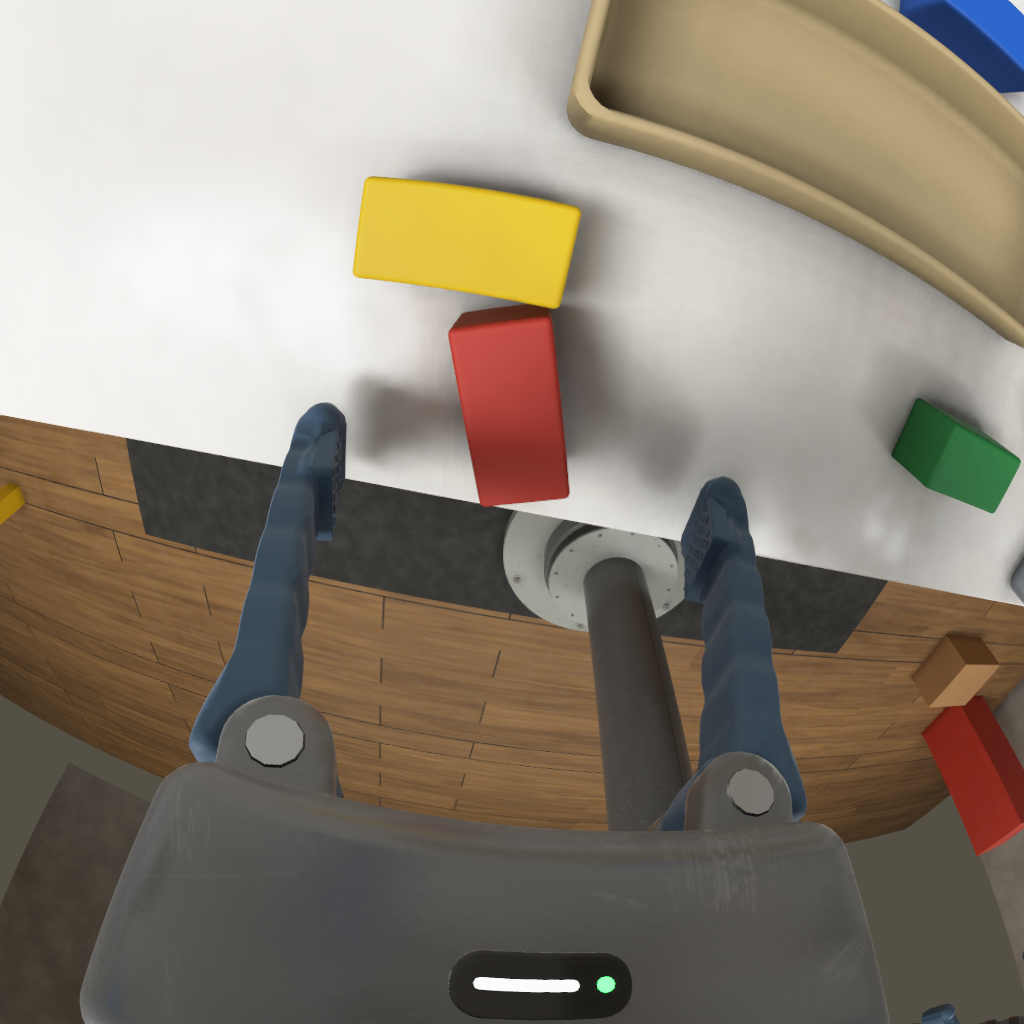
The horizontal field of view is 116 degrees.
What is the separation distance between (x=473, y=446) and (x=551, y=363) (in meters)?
0.035

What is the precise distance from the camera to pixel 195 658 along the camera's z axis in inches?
65.55

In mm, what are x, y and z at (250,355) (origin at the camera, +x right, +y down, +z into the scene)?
(-100, -60, 169)

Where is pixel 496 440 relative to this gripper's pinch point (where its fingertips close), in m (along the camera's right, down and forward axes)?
(-0.009, -0.009, -0.022)

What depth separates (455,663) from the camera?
1.569 metres

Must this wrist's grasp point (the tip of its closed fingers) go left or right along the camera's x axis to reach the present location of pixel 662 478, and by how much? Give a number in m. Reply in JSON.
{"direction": "right", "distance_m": 0.055}

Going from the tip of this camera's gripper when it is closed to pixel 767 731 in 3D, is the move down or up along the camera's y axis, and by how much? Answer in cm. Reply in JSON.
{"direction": "down", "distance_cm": 5.5}

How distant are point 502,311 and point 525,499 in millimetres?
61

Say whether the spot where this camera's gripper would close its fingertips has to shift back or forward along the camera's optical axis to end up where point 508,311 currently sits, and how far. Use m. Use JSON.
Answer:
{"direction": "back", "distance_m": 0.028}

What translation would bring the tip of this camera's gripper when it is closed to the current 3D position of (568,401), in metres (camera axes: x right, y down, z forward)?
(0.016, -0.027, 0.001)

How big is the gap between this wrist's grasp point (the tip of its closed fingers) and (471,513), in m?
1.080

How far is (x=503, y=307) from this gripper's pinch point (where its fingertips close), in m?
0.058

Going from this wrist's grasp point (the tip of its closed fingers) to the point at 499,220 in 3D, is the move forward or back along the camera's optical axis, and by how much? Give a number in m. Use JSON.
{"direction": "back", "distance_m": 0.057}

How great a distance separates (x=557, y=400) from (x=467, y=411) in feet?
0.088

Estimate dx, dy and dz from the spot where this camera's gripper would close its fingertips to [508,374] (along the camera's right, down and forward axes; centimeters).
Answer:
(-0.5, -2.7, -3.4)

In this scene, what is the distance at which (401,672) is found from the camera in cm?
160.7

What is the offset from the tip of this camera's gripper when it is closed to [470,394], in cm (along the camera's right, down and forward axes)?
(-1.6, -2.2, -3.0)

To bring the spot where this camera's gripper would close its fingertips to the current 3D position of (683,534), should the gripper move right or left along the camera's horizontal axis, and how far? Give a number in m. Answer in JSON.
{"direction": "right", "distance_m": 0.059}

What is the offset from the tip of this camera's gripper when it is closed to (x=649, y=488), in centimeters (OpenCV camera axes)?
(5.0, 0.3, 1.9)

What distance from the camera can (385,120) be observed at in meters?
0.125
